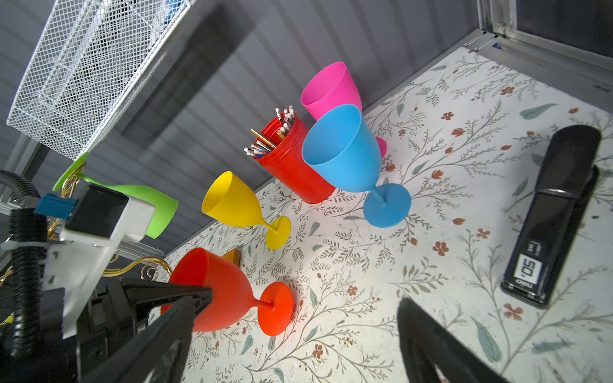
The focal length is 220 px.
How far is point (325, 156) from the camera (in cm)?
29.7
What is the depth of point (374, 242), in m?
0.327
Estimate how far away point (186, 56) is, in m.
0.433
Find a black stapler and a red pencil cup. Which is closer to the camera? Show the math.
Black stapler: at (528, 285), depth ≈ 18.4 cm
Red pencil cup: at (284, 162), depth ≈ 37.0 cm
Compare the depths: 18.4 < 37.0
Closer: black stapler
